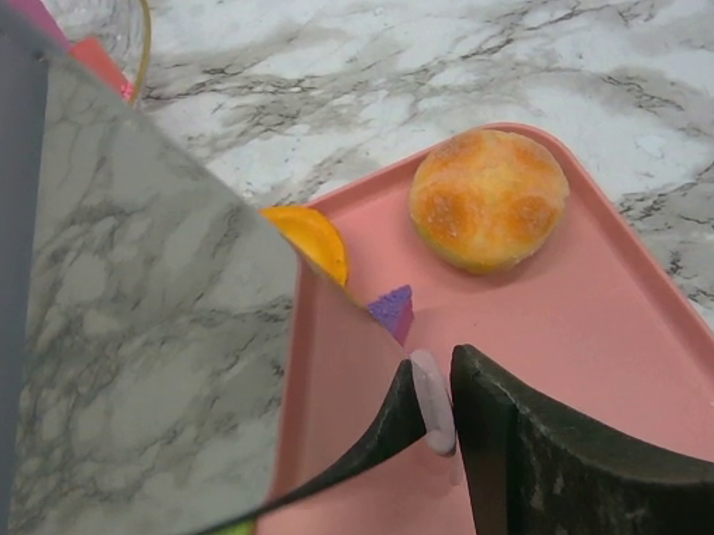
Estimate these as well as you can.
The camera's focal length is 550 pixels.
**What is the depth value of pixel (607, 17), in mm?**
Pixel (607, 17) appears at a camera distance of 309 millimetres.

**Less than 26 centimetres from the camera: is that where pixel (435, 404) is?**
Yes.

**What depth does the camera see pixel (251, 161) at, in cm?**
From where the picture was taken, pixel (251, 161) is about 29.8 centimetres away.

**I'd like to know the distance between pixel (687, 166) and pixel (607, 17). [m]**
The distance of pixel (687, 166) from pixel (607, 17) is about 0.103 metres.

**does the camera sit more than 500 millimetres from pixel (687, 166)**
No.

